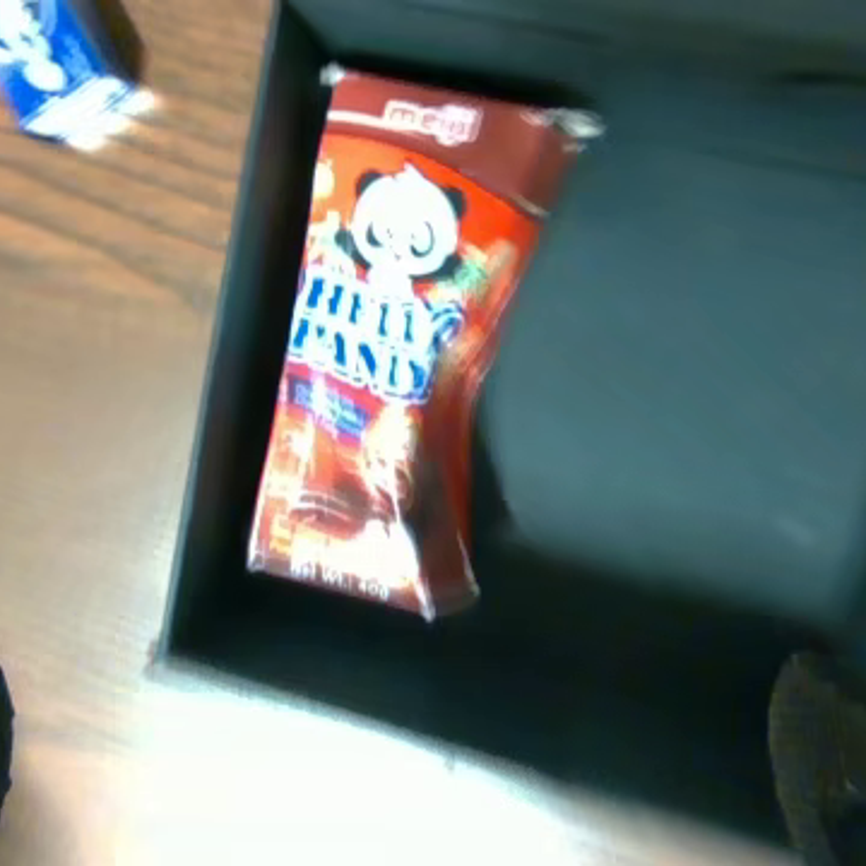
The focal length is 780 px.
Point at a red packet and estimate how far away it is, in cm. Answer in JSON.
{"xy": [441, 164], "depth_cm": 19.9}
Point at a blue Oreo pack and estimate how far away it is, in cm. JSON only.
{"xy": [66, 92], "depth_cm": 25.7}
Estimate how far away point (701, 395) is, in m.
0.25
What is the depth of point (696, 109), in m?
0.21
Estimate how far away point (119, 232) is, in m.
0.28
